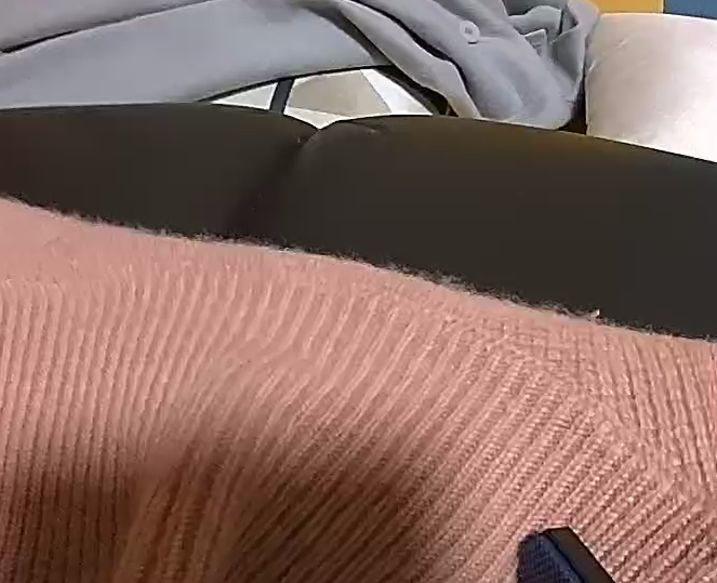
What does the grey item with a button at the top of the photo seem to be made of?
Woven cloth
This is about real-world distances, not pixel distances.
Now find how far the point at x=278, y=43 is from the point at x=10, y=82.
Approximately 0.260 m.
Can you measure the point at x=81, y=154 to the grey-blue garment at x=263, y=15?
Approximately 0.302 m.
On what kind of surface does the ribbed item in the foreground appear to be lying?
A dark, smooth, padded-looking surface
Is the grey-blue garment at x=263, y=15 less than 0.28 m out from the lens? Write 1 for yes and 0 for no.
0
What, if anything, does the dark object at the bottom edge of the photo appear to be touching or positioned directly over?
Ribbed pink fabric
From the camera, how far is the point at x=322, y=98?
Approximately 0.526 m.
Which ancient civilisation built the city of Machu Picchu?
The Inca
